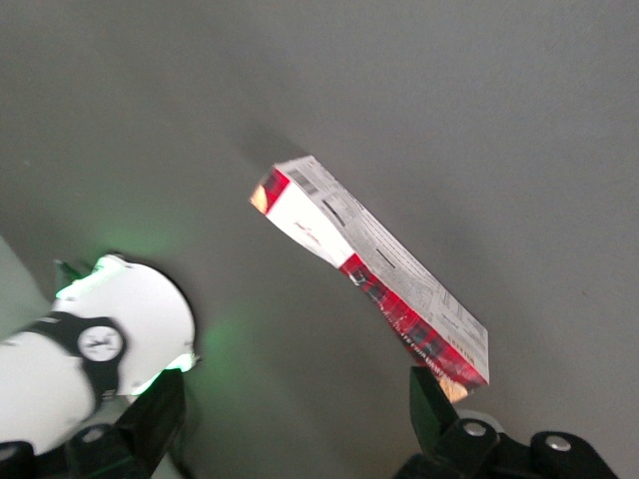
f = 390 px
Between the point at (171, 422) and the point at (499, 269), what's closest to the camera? point at (171, 422)
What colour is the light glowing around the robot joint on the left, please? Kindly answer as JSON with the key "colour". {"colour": "green"}
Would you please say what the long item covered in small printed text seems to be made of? Cardboard
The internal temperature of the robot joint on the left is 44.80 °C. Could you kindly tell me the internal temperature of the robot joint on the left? 44.80 °C
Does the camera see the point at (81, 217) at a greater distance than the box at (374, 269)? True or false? True.
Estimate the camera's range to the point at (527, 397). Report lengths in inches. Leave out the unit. 14.9
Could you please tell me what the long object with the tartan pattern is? A box
